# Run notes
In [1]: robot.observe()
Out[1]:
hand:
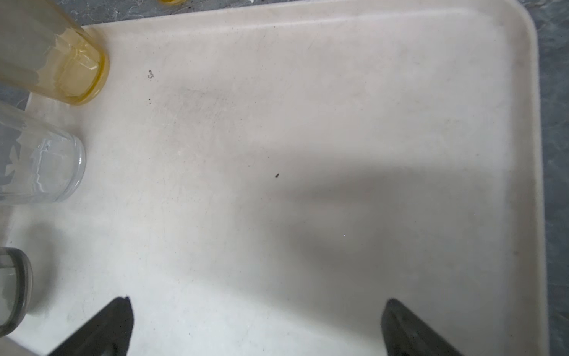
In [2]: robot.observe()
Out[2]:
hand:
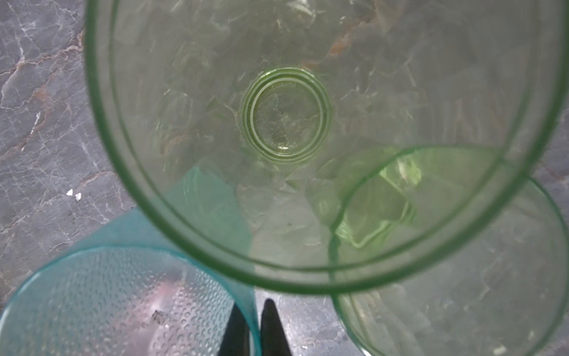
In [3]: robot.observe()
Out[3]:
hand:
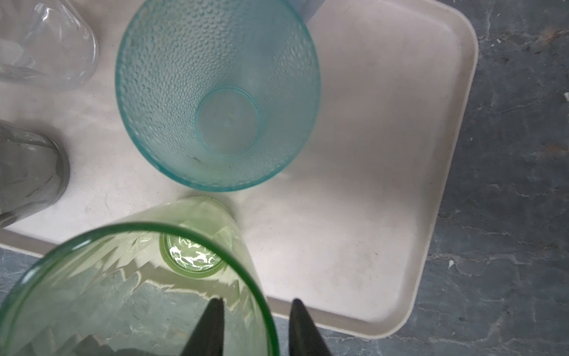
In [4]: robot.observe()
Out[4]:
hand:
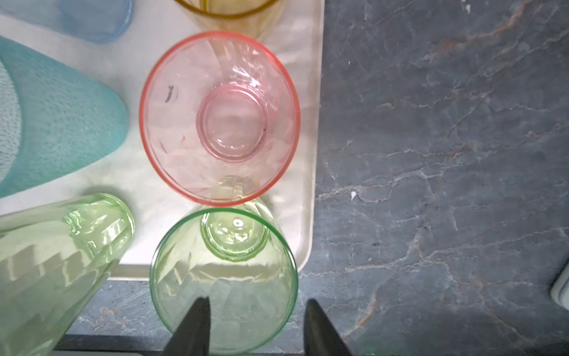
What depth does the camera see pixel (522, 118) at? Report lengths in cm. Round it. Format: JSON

{"value_cm": 25}

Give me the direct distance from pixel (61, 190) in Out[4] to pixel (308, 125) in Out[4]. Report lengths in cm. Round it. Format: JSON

{"value_cm": 22}

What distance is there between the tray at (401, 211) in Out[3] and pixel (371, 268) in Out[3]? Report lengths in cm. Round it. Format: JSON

{"value_cm": 5}

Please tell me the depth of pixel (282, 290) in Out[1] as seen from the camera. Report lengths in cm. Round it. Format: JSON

{"value_cm": 16}

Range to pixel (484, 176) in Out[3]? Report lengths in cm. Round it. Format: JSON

{"value_cm": 26}

